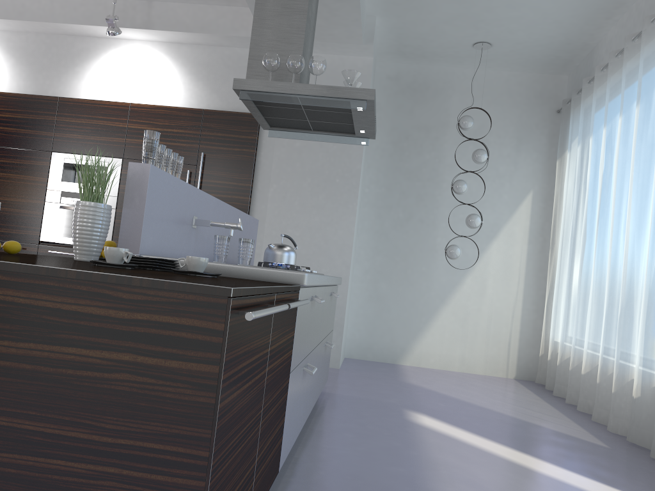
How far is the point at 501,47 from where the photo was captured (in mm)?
5970

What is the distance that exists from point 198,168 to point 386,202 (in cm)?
217

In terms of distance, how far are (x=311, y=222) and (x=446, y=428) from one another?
2.69 meters

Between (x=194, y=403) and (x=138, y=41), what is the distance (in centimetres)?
574

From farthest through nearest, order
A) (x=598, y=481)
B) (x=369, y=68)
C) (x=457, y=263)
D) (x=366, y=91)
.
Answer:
1. (x=457, y=263)
2. (x=369, y=68)
3. (x=366, y=91)
4. (x=598, y=481)

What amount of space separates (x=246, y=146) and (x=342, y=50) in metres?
1.38

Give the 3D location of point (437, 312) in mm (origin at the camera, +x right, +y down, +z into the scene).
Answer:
(1259, 770, 6471)

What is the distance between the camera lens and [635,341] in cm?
403

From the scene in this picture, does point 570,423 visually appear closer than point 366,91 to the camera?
No

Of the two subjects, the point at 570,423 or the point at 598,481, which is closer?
the point at 598,481

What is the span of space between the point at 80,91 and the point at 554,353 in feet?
18.6

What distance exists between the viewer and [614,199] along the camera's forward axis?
14.9 feet

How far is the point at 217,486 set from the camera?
132 centimetres

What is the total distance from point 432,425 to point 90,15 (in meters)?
5.19

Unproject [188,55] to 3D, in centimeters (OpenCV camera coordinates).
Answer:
(-148, -203, 604)

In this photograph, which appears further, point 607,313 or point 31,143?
point 31,143

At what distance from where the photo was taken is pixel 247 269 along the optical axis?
7.78ft

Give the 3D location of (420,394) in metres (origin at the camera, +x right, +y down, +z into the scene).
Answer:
(0.79, 1.27, 4.83)

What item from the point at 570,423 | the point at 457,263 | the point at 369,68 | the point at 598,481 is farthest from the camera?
the point at 457,263

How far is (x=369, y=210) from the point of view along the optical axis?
662 centimetres

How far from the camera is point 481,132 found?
656cm

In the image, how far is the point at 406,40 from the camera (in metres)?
6.05

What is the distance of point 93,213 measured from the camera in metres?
2.33
